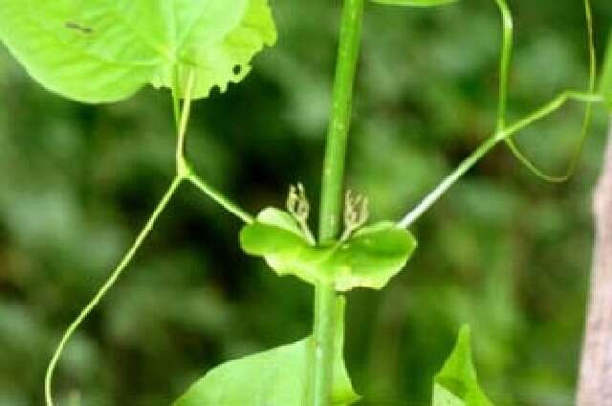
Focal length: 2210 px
Say which is nearer to the lens: the spot at pixel (111, 80) or the spot at pixel (611, 259). Answer: The spot at pixel (111, 80).
depth of the small green leaflet at (328, 259) Answer: About 55.6cm.
I'd like the distance from the camera to the spot at pixel (255, 34). Answer: About 59.4cm.
Say the depth of the spot at pixel (338, 323). Answer: About 58.0cm.
Work out how far the small green leaflet at (328, 259) is from the spot at pixel (611, 259). Answer: About 17.8cm.
